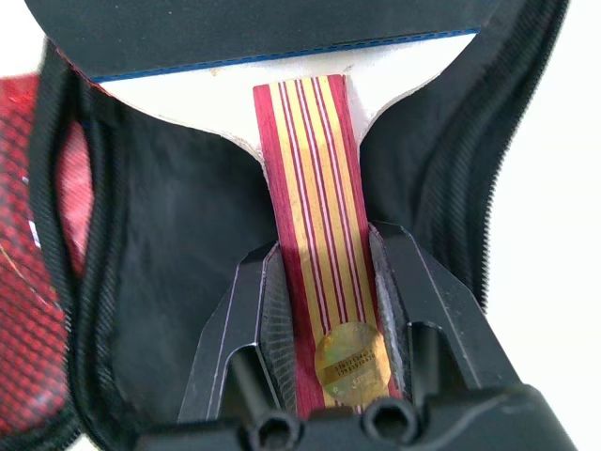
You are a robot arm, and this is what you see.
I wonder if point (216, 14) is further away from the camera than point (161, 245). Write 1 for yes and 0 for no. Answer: 0
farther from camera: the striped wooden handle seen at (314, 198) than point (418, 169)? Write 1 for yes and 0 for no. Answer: 0
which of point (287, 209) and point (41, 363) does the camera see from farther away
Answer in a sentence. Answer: I think point (41, 363).
